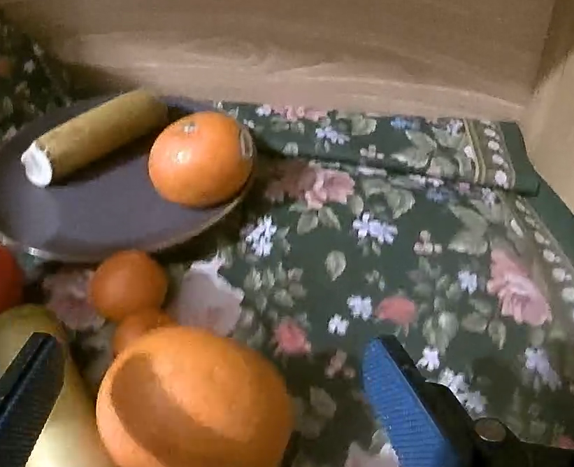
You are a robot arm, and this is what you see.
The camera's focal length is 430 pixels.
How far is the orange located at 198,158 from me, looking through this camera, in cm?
about 23.0cm
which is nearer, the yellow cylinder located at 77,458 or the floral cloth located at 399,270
the yellow cylinder
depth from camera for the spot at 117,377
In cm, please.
about 12.1cm
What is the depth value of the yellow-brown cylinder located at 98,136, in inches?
about 10.6in
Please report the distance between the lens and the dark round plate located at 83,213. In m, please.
about 0.251m
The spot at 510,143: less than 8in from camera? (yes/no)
no
